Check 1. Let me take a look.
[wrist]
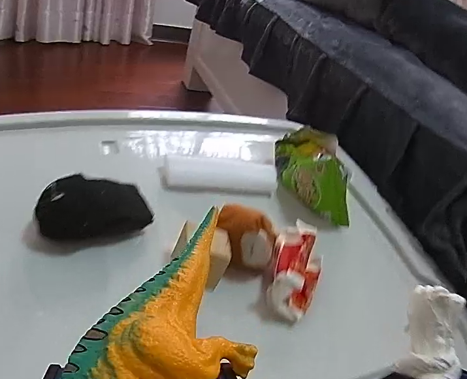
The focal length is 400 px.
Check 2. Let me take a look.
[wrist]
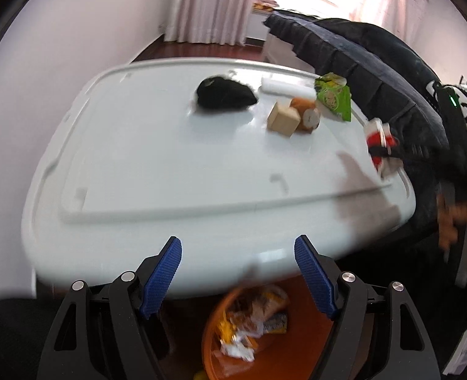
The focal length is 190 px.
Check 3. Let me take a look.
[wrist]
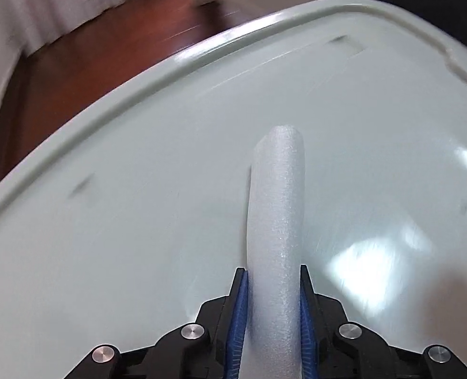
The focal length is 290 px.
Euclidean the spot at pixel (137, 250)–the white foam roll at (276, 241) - 8.2 centimetres
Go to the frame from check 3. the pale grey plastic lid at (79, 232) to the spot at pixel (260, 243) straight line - 12.0 centimetres
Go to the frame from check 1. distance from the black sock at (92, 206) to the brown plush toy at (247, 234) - 12.1 centimetres
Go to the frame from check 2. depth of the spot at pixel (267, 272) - 15.9 centimetres
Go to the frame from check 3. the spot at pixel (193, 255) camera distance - 14.3 centimetres
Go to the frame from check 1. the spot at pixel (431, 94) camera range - 50.5 centimetres
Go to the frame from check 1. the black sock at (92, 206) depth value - 28.9 centimetres
